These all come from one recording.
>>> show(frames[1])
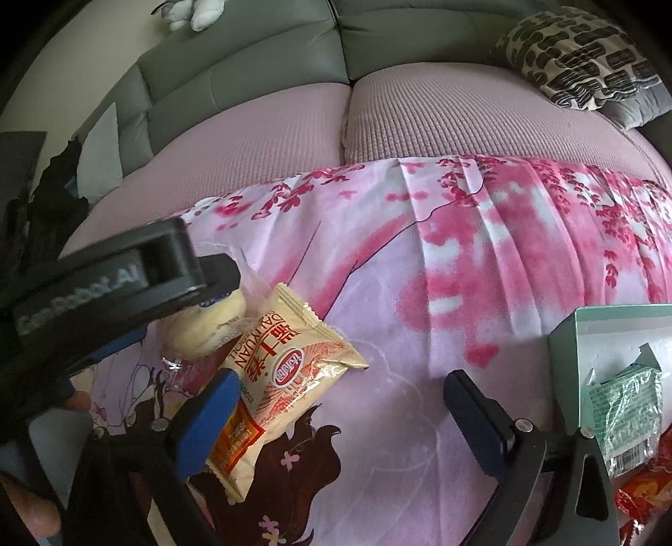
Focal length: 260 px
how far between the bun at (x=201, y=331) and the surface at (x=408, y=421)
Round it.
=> The surface at (x=408, y=421) lies at a distance from the bun at (x=201, y=331) of about 4 inches.
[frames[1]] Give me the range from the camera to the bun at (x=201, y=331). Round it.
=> Relative to the camera, the bun at (x=201, y=331) sits at a depth of 5 inches.
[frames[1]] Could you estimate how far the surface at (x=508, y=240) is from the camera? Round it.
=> The surface at (x=508, y=240) appears at a camera distance of 5 inches.
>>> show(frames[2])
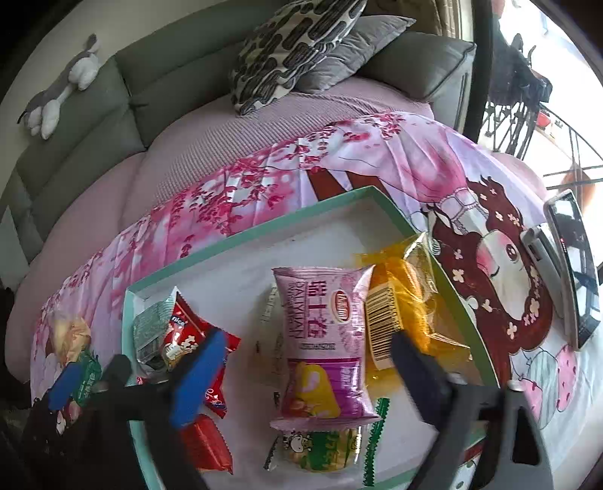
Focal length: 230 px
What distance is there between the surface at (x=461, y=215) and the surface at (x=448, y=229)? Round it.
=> As the crow flies, the surface at (x=461, y=215) to the surface at (x=448, y=229) is 1 inch.
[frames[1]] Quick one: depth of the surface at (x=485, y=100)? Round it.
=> By my estimate, the surface at (x=485, y=100) is 10 inches from the camera.
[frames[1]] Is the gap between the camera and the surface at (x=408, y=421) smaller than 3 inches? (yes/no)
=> No
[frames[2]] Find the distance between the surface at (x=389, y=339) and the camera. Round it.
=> The surface at (x=389, y=339) appears at a camera distance of 5 inches.
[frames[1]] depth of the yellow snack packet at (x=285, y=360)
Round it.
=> Along the camera's viewing axis, the yellow snack packet at (x=285, y=360) is 4 inches out.
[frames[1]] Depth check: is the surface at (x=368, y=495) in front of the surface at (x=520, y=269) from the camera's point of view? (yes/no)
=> Yes
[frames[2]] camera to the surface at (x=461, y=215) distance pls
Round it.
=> The depth of the surface at (x=461, y=215) is 8 inches.
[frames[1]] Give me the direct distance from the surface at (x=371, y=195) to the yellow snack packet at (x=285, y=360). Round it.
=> The surface at (x=371, y=195) and the yellow snack packet at (x=285, y=360) are 5 inches apart.
